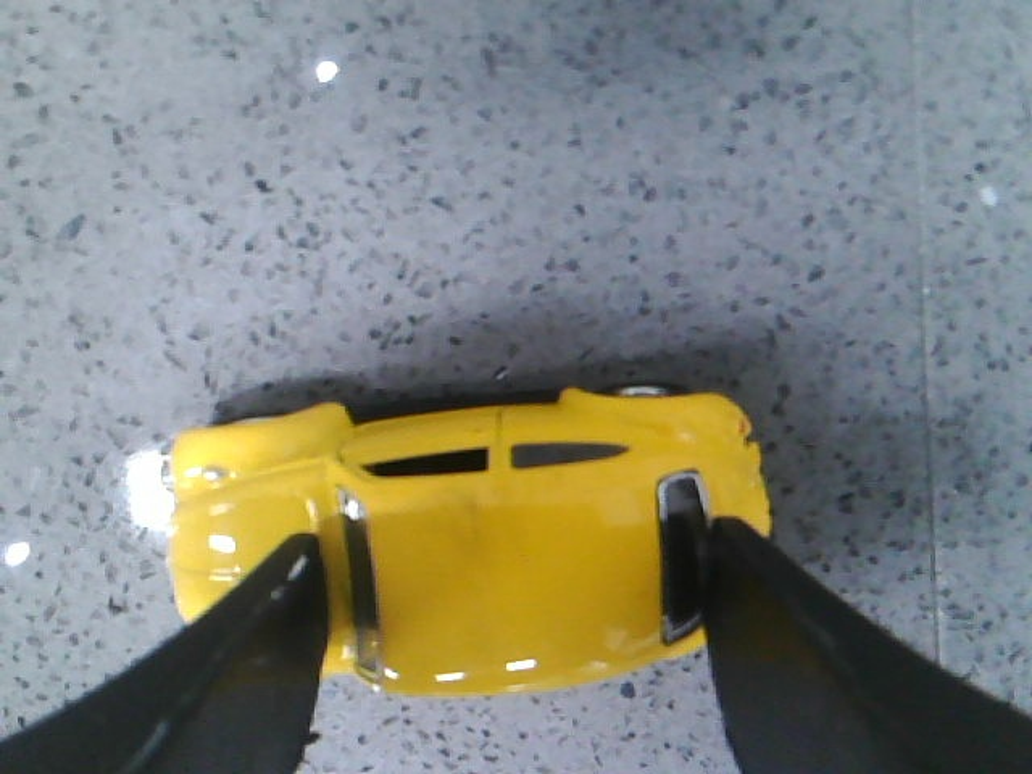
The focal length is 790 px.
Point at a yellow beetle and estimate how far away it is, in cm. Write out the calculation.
Pixel: (510, 547)
Edge pixels: (170, 562), (770, 526)
Apparent span = √((770 − 170)² + (562 − 526)²) = 601 px
True span ≈ 9.2 cm
Depth = focal length × true span ÷ apparent span = 790 × 9.2 ÷ 601 = 12.1 cm
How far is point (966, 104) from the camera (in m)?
0.146
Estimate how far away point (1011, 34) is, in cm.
14.5
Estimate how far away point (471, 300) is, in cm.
14.8
